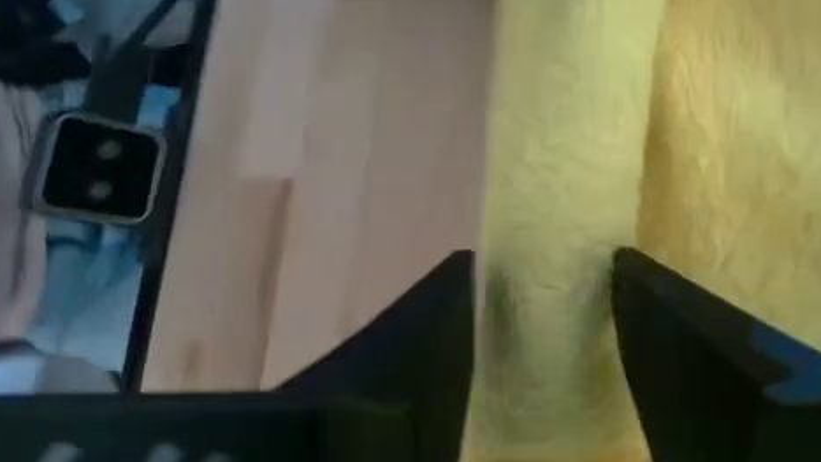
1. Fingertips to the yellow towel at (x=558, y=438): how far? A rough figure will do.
0.03 metres
